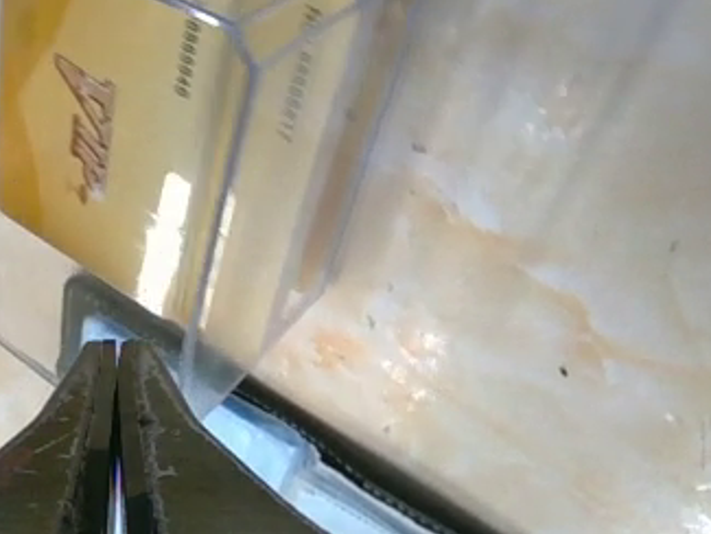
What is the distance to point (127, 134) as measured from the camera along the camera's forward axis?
0.182m

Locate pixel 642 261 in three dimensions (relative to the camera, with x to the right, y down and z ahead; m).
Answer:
(0.050, -0.001, 0.186)

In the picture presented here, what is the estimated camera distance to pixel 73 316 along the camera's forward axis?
275 millimetres

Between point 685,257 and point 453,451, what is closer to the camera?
point 685,257

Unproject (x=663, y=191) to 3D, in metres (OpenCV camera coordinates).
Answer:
(0.051, -0.013, 0.177)

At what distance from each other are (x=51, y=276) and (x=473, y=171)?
14.3cm

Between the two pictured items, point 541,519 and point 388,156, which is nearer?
point 388,156

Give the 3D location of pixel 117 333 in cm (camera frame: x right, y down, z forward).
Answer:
(-6.7, 1.9, 26.0)

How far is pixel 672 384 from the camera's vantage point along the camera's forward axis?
0.641 feet

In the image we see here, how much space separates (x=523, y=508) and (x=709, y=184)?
0.299 ft

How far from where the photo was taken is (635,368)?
19.7cm

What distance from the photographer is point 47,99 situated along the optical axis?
0.189 meters

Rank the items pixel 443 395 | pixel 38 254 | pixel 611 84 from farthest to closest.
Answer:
pixel 38 254 → pixel 443 395 → pixel 611 84

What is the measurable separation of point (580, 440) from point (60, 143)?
4.94 inches

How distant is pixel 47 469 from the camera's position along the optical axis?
88mm

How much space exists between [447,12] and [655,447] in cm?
9.5

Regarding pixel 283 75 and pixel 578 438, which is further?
pixel 578 438

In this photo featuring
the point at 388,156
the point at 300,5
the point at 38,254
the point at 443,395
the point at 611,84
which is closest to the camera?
the point at 300,5

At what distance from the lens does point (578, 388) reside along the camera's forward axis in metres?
0.206

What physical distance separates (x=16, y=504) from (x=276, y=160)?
0.105 meters

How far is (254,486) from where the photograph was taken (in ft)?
0.299

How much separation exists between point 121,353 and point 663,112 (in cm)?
9.9

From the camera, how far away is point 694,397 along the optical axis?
195 mm
